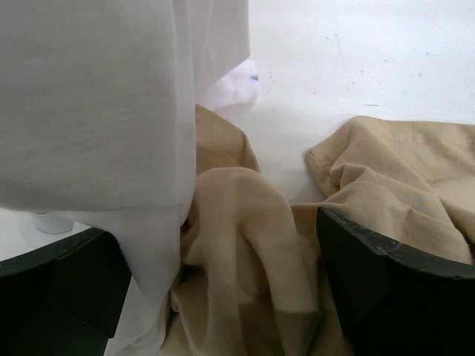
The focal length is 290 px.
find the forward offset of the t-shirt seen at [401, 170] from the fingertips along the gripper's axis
0.027 m
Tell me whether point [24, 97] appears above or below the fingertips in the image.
Above
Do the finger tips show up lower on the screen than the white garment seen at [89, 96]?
Yep
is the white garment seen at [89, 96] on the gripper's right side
Nope
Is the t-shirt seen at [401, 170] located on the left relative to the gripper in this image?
Nope
